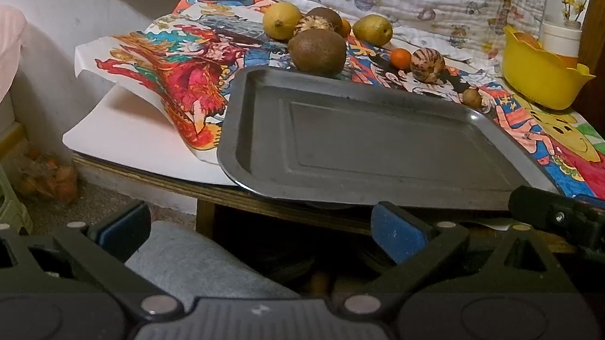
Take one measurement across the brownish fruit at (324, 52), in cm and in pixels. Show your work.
Physical span ≈ 6.6 cm
Opposite edges: (288, 50), (346, 54)
Apparent span = √((346 - 288)² + (54 - 50)²) = 58 px
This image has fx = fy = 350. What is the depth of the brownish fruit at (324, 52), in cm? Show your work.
Distance = focal length · physical span / apparent span = 350 · 6.6 / 58 = 39.8 cm
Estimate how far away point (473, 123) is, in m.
0.360
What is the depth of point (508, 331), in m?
0.040
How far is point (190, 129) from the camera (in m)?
0.260
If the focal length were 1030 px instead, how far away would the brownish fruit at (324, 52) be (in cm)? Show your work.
Distance = focal length · physical span / apparent span = 1030 · 6.6 / 58 = 117.2 cm
